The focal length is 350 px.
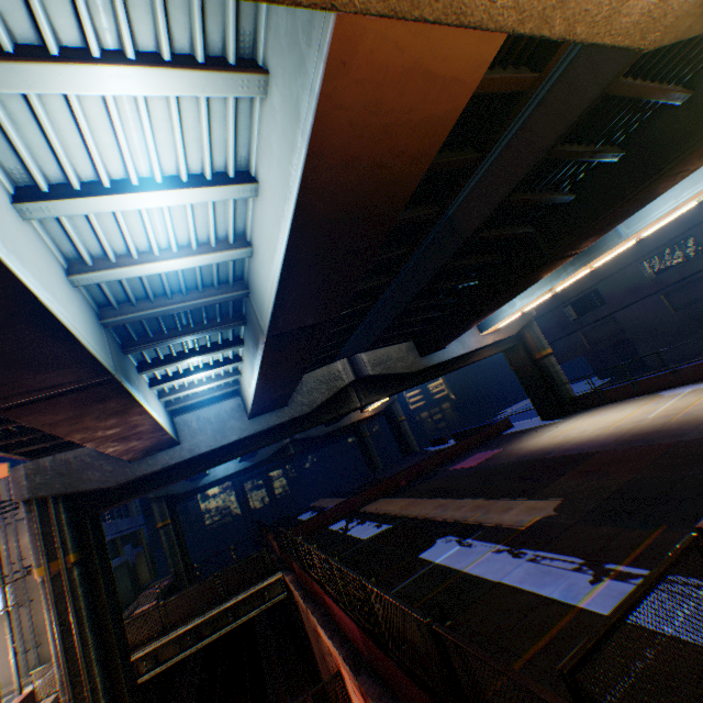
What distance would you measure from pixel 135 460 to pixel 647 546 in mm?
18191

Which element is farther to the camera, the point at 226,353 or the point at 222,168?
the point at 226,353

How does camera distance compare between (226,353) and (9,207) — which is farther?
(226,353)

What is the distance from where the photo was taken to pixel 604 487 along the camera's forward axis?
1113 centimetres

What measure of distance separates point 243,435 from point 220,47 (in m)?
16.1

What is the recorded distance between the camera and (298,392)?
19375 mm

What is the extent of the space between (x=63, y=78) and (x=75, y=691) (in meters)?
19.5

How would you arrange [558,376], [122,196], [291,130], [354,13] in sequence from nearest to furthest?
1. [354,13]
2. [291,130]
3. [122,196]
4. [558,376]

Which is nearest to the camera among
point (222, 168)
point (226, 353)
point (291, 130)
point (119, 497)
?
point (291, 130)

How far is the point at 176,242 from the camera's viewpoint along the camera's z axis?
6.77 m

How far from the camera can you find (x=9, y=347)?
5.20m

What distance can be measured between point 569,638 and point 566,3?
8485 millimetres

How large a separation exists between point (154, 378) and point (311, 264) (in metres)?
9.04

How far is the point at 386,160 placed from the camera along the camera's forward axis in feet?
15.8

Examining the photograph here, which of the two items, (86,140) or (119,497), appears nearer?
(86,140)

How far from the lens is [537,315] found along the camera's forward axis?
38031 millimetres

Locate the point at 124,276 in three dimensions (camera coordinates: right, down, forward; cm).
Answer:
(-428, -142, 663)

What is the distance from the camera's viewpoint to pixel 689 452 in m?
11.0

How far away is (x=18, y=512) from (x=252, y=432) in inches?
738

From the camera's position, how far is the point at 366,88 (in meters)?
3.70

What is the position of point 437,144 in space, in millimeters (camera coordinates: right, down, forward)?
(1212, -2911, 4941)

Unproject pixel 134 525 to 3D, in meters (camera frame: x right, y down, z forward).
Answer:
(-22.10, 17.74, 35.81)

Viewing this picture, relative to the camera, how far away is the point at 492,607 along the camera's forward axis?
25.1 ft
